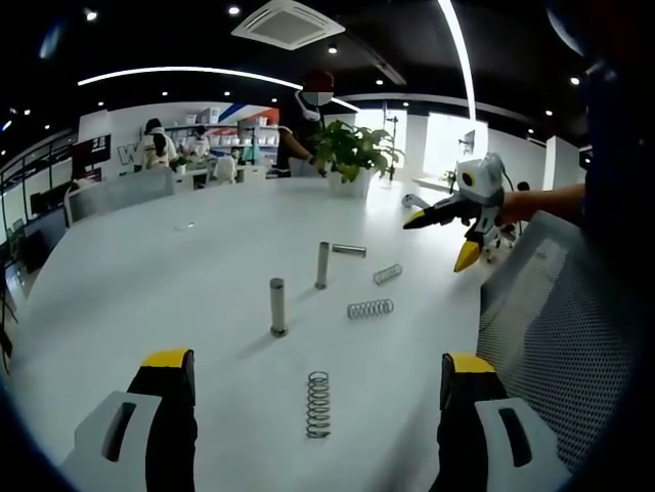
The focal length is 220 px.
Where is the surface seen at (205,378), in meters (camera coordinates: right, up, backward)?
(-0.097, -0.101, -0.135)

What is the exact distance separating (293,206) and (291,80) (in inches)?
185.91

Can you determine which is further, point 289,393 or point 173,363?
point 289,393

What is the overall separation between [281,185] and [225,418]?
1130 mm

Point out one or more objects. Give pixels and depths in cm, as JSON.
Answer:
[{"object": "potted plant", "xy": [350, 156], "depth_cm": 78.6}]

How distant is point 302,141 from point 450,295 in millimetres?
1542

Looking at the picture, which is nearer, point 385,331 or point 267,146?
point 385,331

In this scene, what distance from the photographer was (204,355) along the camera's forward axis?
6.16 inches

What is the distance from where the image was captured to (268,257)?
0.339 metres

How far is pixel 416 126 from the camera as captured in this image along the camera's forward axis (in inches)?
171.43

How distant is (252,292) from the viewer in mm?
251

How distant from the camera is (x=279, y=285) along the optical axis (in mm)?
172

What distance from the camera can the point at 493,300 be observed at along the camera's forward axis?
9.50 inches

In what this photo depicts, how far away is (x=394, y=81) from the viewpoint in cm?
351.8

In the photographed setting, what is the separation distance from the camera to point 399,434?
0.106m

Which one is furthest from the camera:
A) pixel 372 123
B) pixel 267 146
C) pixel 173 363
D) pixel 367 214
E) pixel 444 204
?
pixel 372 123

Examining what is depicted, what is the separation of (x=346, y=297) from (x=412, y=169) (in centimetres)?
525.6

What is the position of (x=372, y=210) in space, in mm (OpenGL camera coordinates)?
(156, 144, -693)
